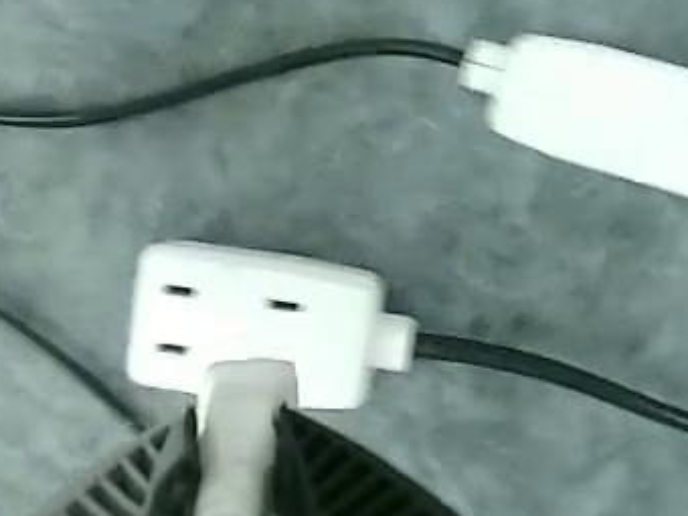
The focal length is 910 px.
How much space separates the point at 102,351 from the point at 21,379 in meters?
0.022

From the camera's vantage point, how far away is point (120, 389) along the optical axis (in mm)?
210

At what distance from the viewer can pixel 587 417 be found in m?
0.195

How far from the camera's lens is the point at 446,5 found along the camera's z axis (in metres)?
0.195

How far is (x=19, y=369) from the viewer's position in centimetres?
21.4

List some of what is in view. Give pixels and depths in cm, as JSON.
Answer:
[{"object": "white outlet socket", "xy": [255, 320], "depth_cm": 18.1}, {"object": "white two-prong plug", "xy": [241, 397], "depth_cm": 13.2}]

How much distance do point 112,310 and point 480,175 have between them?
0.089 m

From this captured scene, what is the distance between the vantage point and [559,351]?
19.5 cm

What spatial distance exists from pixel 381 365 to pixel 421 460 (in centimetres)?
2.6

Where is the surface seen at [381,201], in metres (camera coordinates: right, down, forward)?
(0.008, -0.012, 0.199)

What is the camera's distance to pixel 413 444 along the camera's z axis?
0.200 metres

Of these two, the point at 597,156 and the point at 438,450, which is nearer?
the point at 597,156

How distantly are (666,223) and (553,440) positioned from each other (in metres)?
0.051

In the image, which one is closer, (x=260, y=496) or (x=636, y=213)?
(x=260, y=496)

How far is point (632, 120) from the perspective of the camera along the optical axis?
164mm

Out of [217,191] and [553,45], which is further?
[217,191]

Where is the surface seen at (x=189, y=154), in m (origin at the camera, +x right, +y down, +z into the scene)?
(-0.035, -0.023, 0.205)

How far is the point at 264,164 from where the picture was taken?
0.665ft
